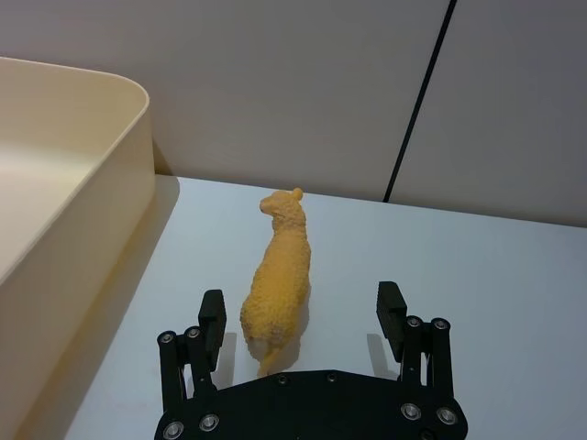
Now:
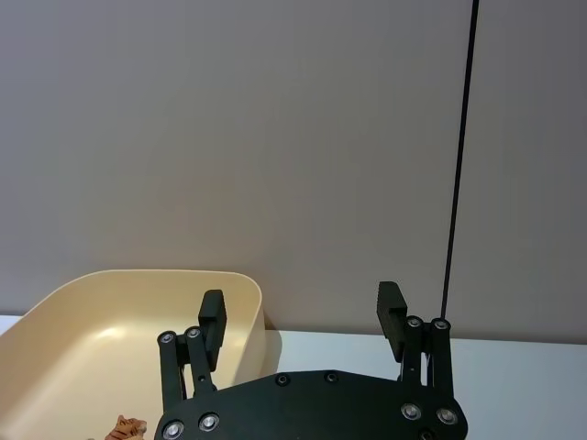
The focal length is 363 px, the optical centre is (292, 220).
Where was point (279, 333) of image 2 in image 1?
[177, 180]
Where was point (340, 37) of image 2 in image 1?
out of view
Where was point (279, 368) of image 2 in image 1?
[171, 218]
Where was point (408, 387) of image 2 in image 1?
on the gripper
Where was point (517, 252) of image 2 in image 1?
[516, 80]
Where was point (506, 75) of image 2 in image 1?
out of view
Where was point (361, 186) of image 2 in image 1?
out of view
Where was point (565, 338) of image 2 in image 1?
[520, 211]
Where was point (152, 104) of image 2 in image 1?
out of view
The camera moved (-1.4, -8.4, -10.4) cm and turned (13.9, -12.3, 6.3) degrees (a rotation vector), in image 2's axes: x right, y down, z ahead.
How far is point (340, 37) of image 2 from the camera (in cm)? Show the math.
Match in image 1: out of view, so can't triangulate
Depth by eye ~ 26.0 cm
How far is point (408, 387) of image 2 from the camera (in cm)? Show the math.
Match in image 1: it moves with the camera, so can't triangulate
Depth by eye ~ 10.9 cm
